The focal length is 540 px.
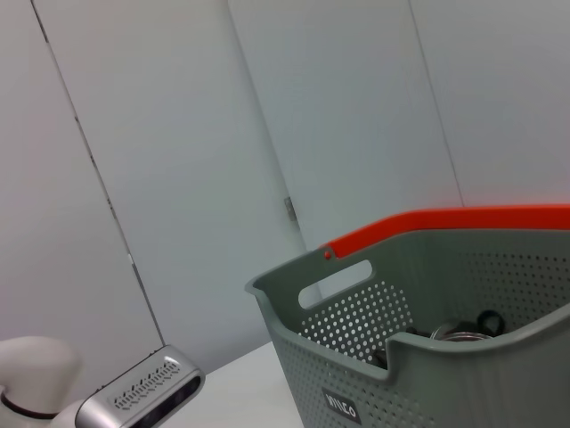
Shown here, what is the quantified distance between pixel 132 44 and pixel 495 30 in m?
0.60

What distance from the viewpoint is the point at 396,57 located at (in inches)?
25.79

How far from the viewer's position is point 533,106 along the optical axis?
0.52 metres

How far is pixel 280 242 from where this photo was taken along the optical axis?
39.56 inches

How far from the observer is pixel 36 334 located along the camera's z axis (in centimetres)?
87.9

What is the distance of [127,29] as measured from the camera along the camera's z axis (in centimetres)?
90.2

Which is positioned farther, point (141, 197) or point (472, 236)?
point (141, 197)

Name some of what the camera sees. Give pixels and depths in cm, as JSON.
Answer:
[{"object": "bin", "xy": [445, 357], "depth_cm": 32.3}]

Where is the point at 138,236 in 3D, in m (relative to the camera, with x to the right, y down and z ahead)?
(-0.260, 0.036, 0.926)

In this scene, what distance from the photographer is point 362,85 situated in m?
0.72

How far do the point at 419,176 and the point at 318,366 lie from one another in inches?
12.30

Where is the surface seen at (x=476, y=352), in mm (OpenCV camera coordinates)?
(107, 78, 311)

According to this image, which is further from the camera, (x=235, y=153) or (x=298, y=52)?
(x=235, y=153)

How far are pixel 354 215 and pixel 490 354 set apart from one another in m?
0.54

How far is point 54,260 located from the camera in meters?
0.89

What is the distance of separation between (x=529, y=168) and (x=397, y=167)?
0.642ft

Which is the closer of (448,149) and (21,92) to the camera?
(448,149)

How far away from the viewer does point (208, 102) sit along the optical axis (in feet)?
3.11
